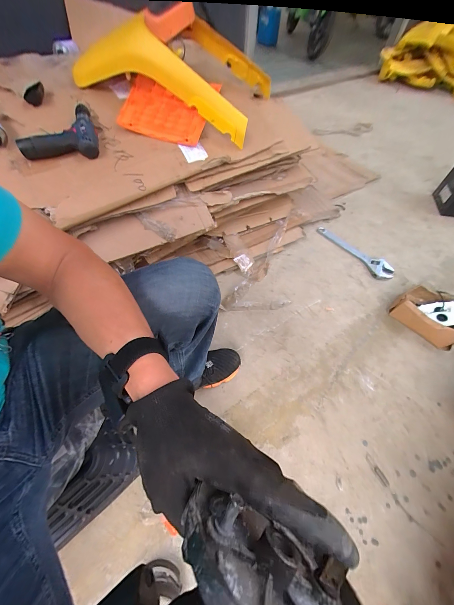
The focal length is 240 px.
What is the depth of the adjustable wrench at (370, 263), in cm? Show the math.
Edges: (322, 227), (389, 279)
Physical size across the line of sight ≈ 34.7 cm
Size in pixels = √((389 − 322)² + (279 − 227)²) = 85 px
Distance = focal length × physical size ÷ size in pixels = 240 × 34.7 ÷ 85 = 98.0 cm
